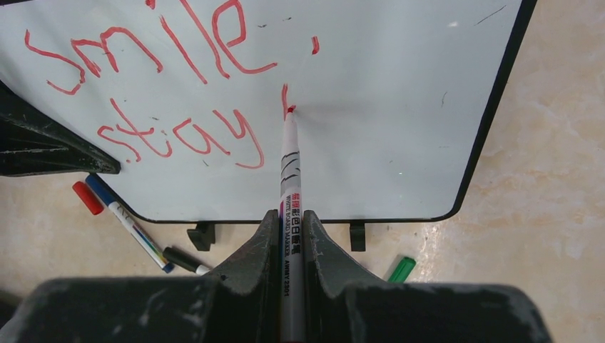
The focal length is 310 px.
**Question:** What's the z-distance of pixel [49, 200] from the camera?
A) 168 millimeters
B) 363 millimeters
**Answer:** B

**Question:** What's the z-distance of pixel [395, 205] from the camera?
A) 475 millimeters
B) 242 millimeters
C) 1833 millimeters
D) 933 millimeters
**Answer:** B

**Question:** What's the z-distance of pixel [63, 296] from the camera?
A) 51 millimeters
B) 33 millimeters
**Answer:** B

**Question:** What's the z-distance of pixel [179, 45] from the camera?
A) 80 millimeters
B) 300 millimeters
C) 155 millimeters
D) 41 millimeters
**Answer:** C

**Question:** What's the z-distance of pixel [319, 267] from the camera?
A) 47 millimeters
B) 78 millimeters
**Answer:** B

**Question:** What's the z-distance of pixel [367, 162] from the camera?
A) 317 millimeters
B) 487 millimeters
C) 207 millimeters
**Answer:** C

